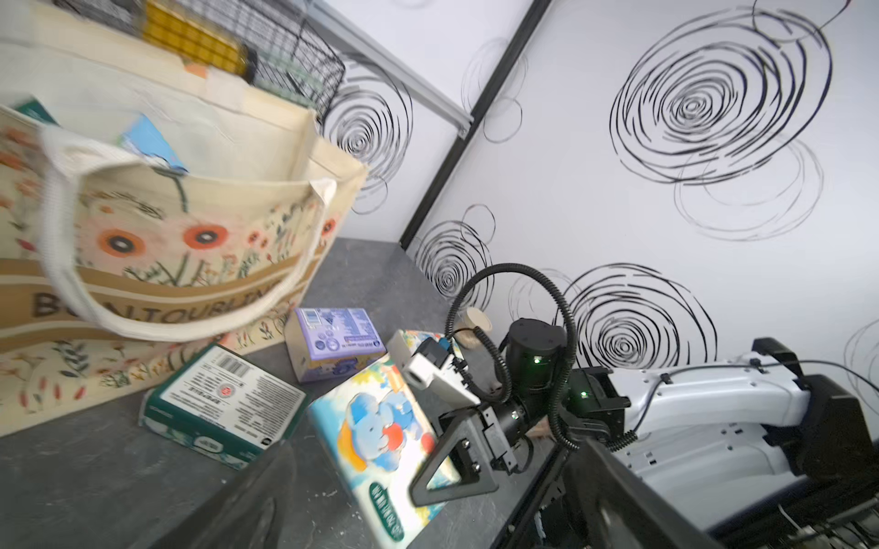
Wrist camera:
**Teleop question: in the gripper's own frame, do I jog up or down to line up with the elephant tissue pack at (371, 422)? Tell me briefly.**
Go down.

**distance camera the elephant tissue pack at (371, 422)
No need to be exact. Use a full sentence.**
The estimated depth of the elephant tissue pack at (371, 422) from the camera is 0.28 m.

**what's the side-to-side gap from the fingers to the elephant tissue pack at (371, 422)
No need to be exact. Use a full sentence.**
The lateral shift required before the jaws line up with the elephant tissue pack at (371, 422) is 0.06 m left.

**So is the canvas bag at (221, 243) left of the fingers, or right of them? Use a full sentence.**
To line up with the canvas bag, the gripper must shift left.

